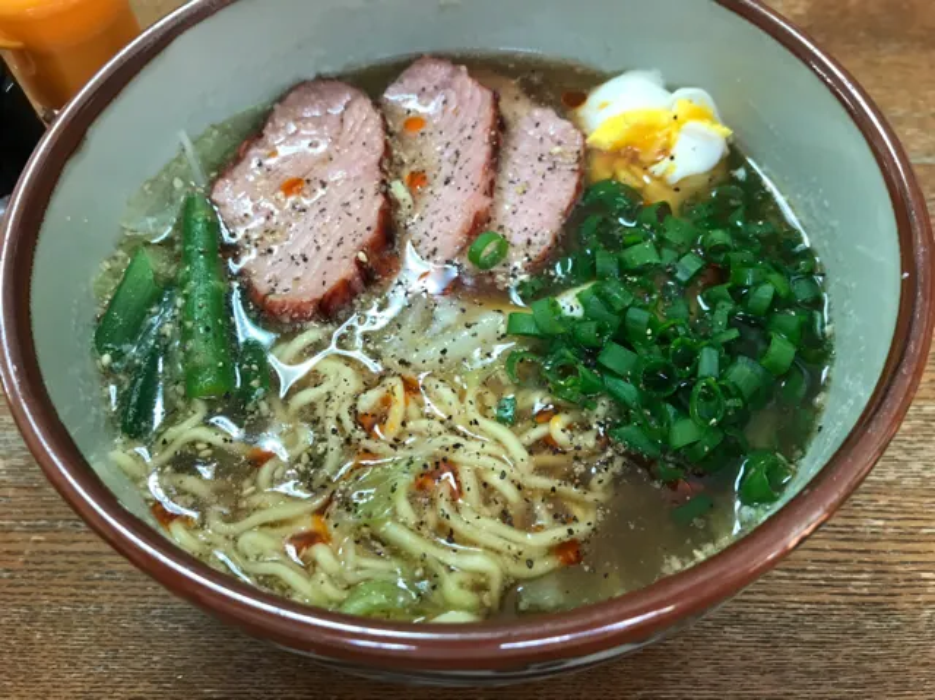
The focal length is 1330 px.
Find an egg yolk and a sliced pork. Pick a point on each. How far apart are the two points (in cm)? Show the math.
Egg yolk: pixel (652, 130), depth ≈ 31.8 cm
Sliced pork: pixel (308, 200), depth ≈ 31.5 cm
Difference in the image plane ≈ 8.3 cm
Depth difference = 31.8 - 31.5 = 0.3 cm
Distance = √(difference in the image plane² + depth difference²) = √(8.3² + 0.3²) = 8.3 cm
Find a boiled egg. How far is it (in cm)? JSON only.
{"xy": [652, 130], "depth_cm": 31.8}
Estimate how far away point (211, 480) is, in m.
0.277
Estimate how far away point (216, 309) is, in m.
0.293
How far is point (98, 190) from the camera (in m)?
0.292
